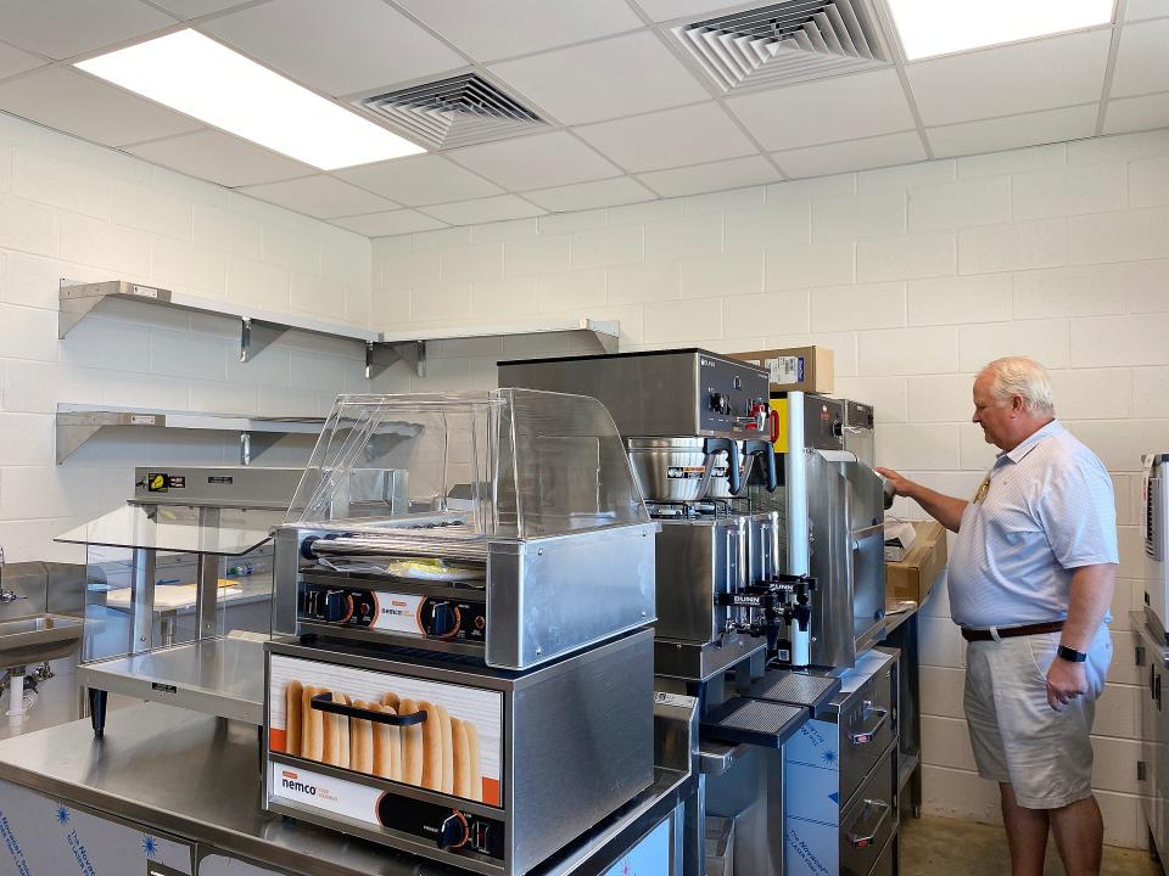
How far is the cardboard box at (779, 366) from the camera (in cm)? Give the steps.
Edge pixels: (729, 356), (834, 356)
Real size ≈ 39.6 cm
Size in pixels = 834 - 729 = 105 px
Focal length ≈ 880 px
Distance from the camera = focal length × real size / size in pixels = 880 × 39.6 / 105 = 331.9 cm
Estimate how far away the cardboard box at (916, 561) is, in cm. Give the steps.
Edge pixels: (937, 522), (888, 602)
Real size ≈ 32.9 cm
Size in pixels = √((937 - 888)² + (602 - 522)²) = 94 px
Distance from the camera = focal length × real size / size in pixels = 880 × 32.9 / 94 = 308.0 cm
